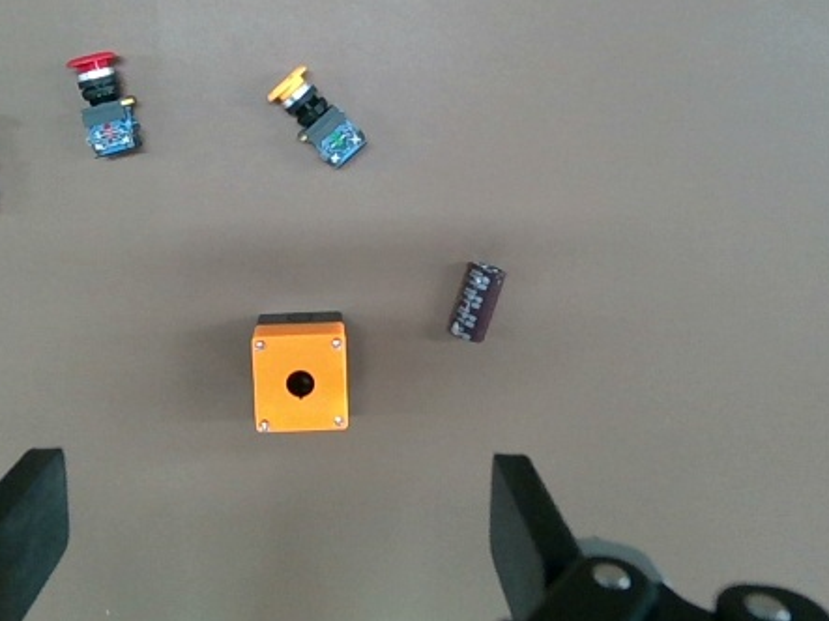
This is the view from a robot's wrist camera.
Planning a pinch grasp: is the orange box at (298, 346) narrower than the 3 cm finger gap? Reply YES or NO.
NO
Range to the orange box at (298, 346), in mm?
558 mm
